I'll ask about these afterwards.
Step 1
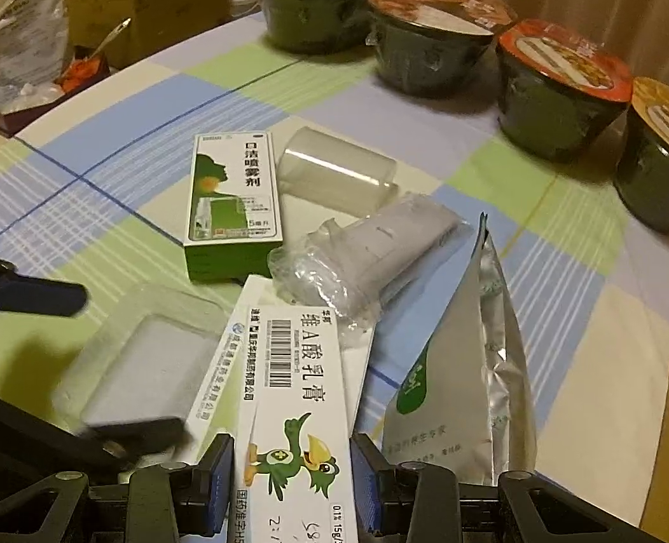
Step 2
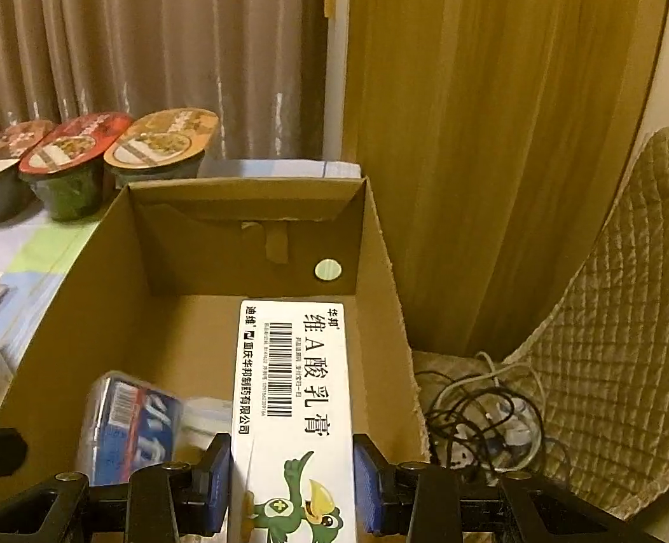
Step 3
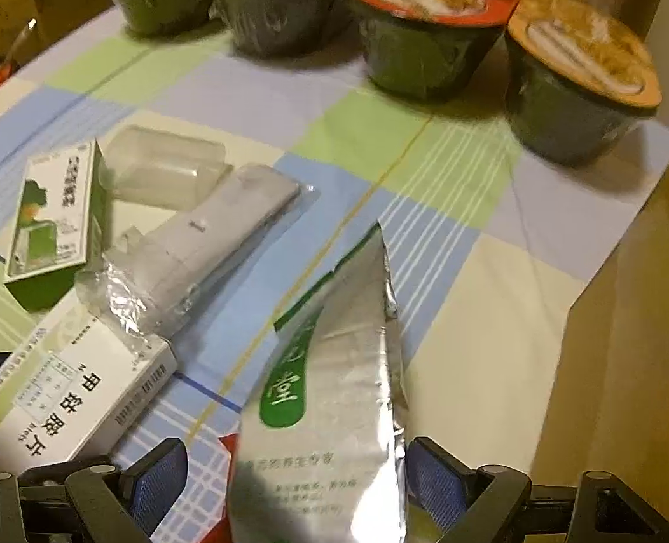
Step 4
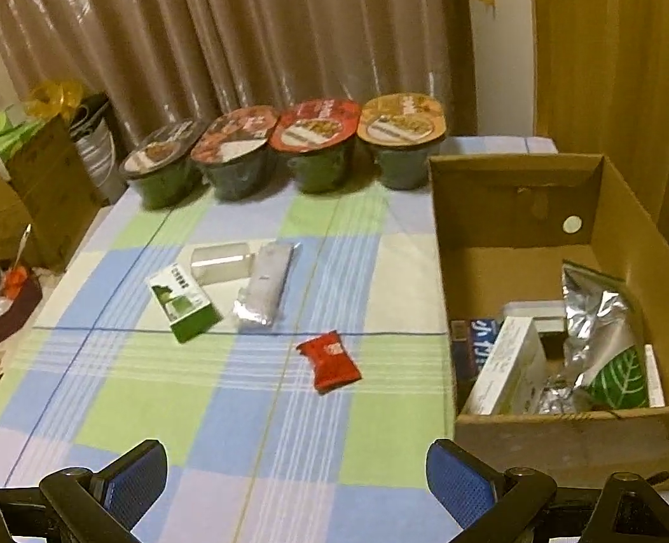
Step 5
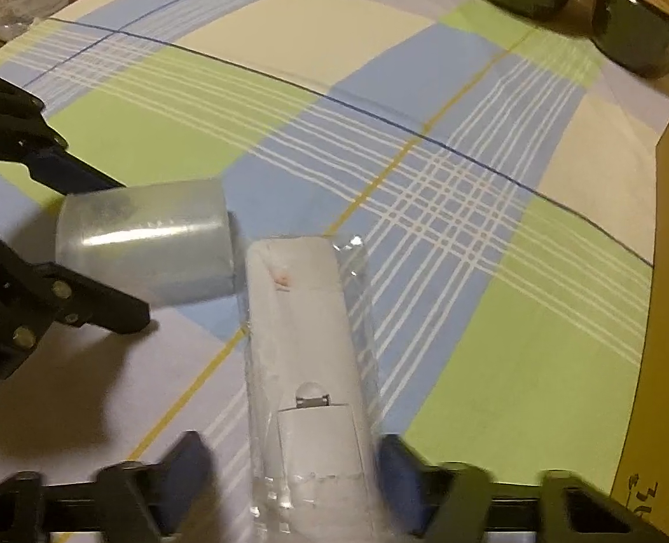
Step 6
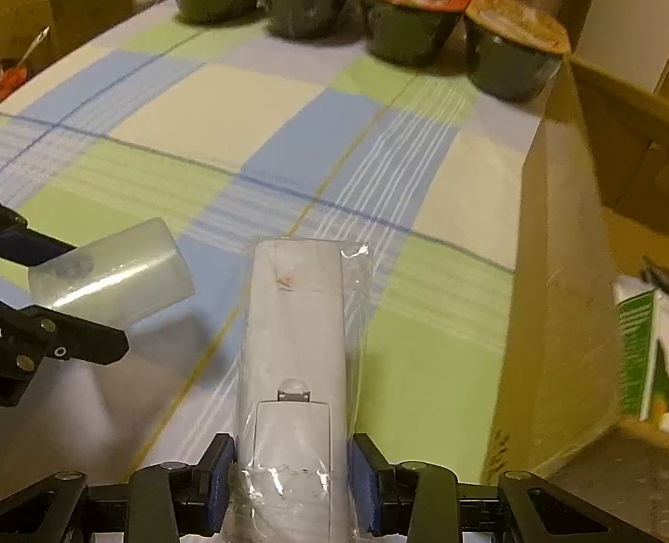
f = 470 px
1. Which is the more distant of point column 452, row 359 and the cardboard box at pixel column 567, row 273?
point column 452, row 359
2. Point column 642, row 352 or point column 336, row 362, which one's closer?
point column 336, row 362
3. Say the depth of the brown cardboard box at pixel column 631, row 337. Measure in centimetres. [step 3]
15.5 cm
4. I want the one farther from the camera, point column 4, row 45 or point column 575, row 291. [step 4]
point column 4, row 45
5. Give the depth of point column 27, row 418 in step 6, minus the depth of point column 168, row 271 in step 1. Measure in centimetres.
-5.7 cm
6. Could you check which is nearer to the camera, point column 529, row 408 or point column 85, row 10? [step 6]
point column 529, row 408
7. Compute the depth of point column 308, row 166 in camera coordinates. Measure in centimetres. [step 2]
70.9 cm
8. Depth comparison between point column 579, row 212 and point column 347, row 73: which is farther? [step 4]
point column 347, row 73
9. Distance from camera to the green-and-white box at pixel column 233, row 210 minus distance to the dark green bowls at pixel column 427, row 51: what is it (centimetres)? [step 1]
-12.1 cm
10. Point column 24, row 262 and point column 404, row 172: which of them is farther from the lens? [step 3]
point column 404, row 172
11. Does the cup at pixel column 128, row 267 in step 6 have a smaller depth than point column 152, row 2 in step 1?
yes
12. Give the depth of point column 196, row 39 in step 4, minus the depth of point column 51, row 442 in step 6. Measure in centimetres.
126.3 cm
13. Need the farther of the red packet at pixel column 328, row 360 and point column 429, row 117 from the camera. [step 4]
point column 429, row 117
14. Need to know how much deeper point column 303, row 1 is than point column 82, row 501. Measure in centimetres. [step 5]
32.1 cm
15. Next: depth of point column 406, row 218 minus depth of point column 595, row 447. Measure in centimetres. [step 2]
17.6 cm
